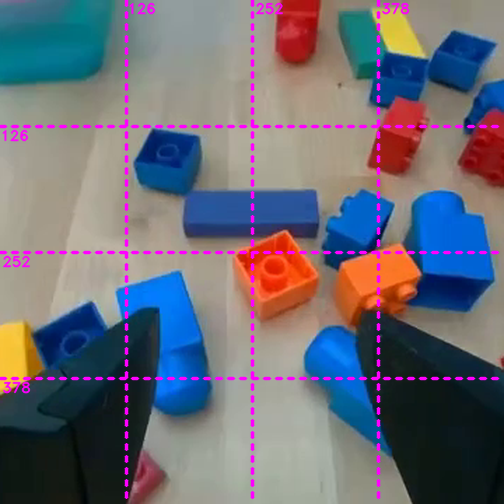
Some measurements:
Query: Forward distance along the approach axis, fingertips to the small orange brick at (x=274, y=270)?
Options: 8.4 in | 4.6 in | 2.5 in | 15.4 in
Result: 4.6 in
